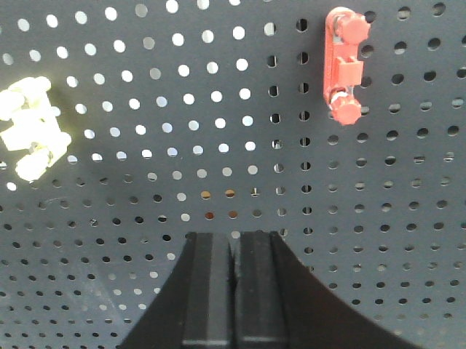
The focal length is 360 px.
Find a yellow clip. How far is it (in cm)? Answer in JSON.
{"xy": [33, 127], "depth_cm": 19.5}
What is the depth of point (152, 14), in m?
0.186
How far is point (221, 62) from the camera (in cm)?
19.4
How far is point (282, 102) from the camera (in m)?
0.201
